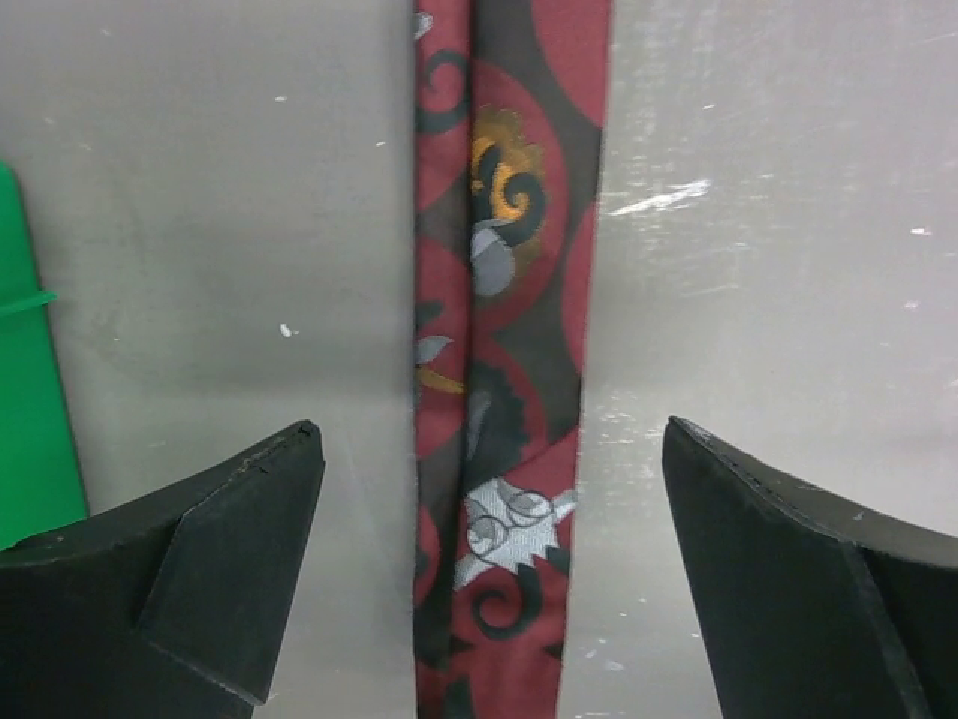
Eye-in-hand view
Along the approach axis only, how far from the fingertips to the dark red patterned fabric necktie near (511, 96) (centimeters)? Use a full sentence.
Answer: The remaining forward travel before the fingers are even with the dark red patterned fabric necktie near (511, 96) is 5.8 cm.
